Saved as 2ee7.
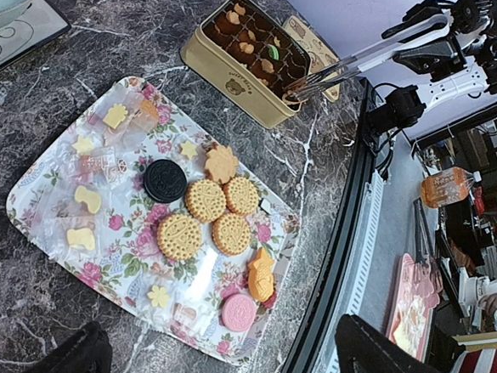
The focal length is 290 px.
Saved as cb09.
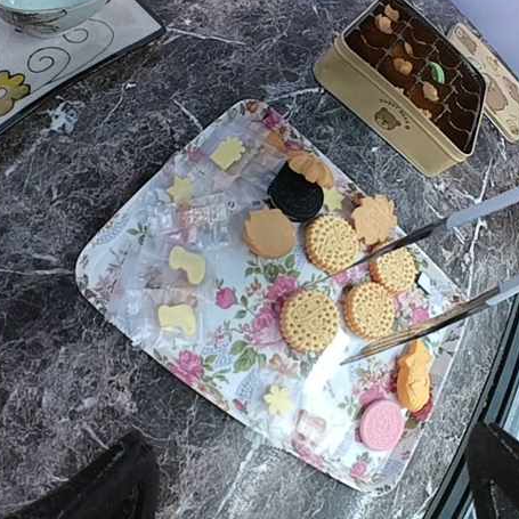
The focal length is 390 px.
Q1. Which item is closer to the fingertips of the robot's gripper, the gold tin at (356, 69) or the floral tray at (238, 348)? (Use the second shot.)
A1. The floral tray.

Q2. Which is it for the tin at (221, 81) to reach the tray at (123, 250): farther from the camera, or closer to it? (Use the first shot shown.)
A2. Closer.

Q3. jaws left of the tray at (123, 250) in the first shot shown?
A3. Nope.

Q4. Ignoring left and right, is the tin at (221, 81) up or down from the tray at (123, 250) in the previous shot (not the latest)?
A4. Up.

